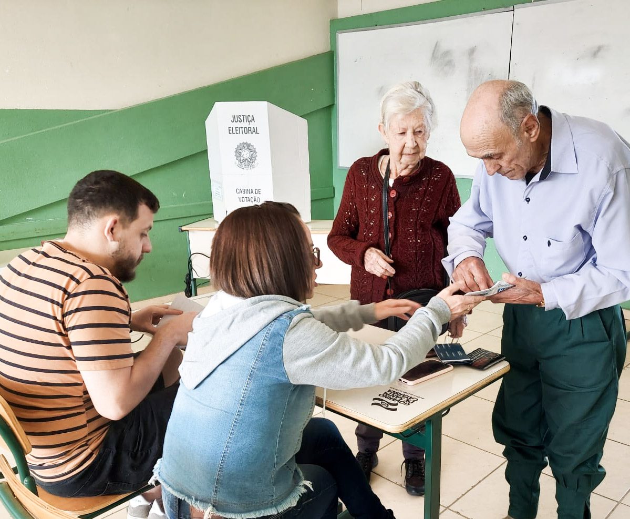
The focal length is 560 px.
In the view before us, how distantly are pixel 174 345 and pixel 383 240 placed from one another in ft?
2.90

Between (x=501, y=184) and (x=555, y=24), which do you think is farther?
(x=555, y=24)

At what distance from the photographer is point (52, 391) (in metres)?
1.34

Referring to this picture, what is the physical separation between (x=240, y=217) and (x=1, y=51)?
12.2ft

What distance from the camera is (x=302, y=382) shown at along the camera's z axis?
1144mm

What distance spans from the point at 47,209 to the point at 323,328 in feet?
12.7

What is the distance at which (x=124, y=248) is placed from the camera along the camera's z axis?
60.9 inches

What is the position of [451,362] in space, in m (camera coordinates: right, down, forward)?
(0.38, 0.29, 1.56)

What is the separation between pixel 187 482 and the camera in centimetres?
122

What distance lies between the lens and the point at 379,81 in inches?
205

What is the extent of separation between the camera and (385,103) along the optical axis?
2.01 m

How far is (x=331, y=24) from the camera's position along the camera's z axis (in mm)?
5598

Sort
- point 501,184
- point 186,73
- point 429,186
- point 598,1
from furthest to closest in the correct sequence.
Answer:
point 186,73 → point 598,1 → point 429,186 → point 501,184

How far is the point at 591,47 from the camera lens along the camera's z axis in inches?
152

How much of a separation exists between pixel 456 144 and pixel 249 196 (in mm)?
2036

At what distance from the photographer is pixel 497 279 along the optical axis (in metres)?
4.65

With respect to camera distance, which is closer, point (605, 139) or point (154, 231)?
point (605, 139)

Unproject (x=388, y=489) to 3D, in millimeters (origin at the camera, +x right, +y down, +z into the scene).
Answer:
(295, 919, 2234)

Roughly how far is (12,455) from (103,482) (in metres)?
0.24

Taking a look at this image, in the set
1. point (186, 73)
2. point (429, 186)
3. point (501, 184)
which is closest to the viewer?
point (501, 184)

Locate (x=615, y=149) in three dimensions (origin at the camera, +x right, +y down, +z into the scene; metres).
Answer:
(0.78, -0.28, 1.45)

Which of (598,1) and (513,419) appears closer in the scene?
(513,419)

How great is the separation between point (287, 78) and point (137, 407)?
14.4 feet
